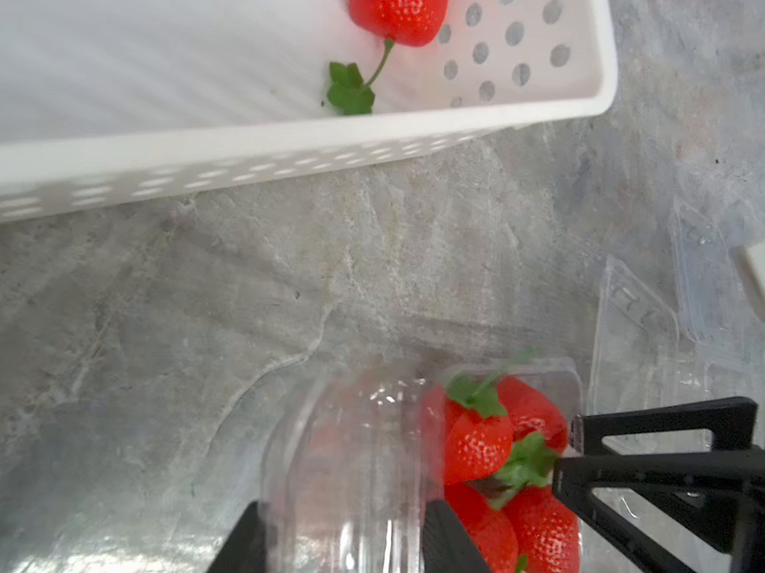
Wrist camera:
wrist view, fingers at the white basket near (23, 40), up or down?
up
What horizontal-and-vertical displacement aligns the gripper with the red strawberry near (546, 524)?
right: 8.6 cm, then down: 9.3 cm
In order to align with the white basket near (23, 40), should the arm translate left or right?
left
